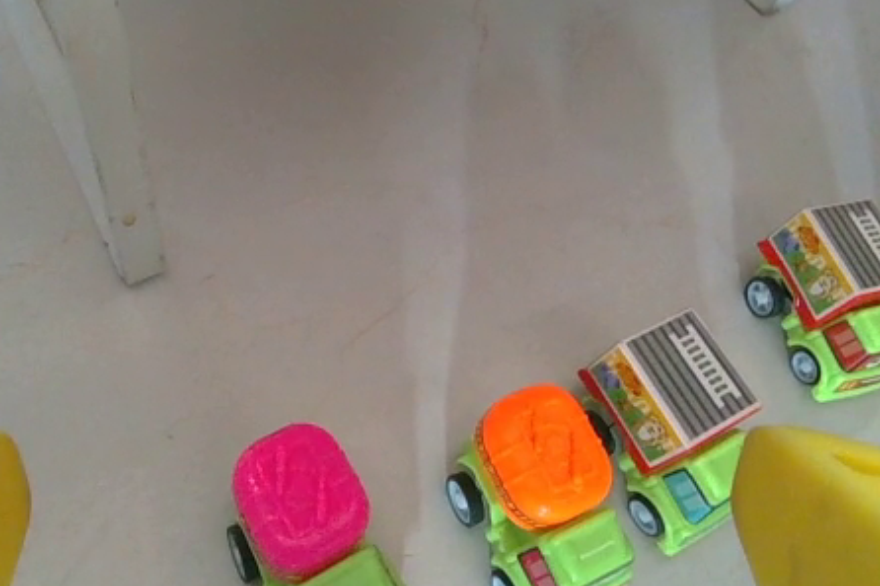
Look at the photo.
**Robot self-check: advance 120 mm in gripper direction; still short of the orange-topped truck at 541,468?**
no

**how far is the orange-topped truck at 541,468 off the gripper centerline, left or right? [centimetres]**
It comes to 3.7 cm to the right.

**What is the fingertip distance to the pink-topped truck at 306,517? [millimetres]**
Around 74 mm to the pink-topped truck at 306,517.

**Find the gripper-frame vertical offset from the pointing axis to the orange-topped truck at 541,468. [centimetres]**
It's 5.9 cm down in the gripper's frame.

